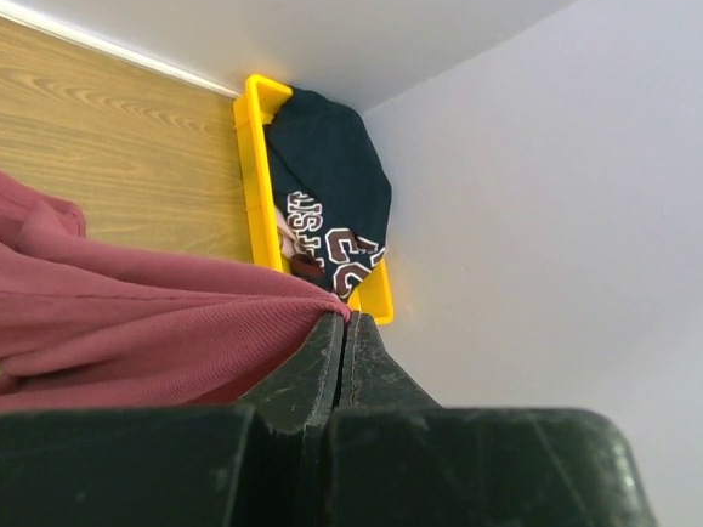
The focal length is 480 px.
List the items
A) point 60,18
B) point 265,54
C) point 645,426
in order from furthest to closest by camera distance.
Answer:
point 265,54, point 645,426, point 60,18

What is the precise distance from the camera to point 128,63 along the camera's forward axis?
23.52 inches

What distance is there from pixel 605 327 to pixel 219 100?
0.624 m

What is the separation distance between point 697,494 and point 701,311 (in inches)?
8.71

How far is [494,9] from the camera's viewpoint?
62.7cm

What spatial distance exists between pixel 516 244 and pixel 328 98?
387mm

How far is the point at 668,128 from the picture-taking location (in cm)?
56.5

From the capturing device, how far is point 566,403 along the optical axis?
0.643 metres

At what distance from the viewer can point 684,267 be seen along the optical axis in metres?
0.556

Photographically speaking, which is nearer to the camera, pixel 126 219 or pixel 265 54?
pixel 126 219

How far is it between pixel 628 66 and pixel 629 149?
10.7 centimetres

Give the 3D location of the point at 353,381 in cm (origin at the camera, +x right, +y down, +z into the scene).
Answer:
(0.0, 2.2, 8.9)

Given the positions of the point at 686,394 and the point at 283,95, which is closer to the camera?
the point at 686,394

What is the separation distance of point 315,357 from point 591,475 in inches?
3.03

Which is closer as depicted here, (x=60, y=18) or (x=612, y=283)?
(x=60, y=18)

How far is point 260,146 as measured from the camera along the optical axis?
65.5cm

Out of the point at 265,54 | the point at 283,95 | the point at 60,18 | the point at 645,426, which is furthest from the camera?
the point at 283,95

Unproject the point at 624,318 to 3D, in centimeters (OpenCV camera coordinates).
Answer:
(35.3, 7.1, 59.8)

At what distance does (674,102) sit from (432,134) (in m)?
0.336

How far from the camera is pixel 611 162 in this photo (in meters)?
0.607

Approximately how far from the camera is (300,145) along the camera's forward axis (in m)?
0.731

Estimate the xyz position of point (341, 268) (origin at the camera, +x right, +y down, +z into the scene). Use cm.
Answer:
(-1.5, 0.9, 73.9)

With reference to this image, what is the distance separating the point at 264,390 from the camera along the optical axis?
0.280 feet
